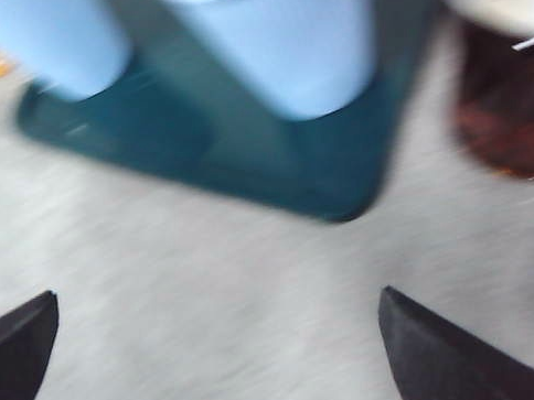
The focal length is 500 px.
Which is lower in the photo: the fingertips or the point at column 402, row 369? The point at column 402, row 369.
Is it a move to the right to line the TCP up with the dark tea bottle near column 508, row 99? Yes.
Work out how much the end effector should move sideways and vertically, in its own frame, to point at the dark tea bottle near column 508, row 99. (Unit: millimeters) 101 millimeters to the right, 37 millimeters up.
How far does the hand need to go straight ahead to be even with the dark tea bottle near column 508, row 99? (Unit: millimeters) 71 millimeters.
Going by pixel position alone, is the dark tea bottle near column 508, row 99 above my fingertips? Yes.
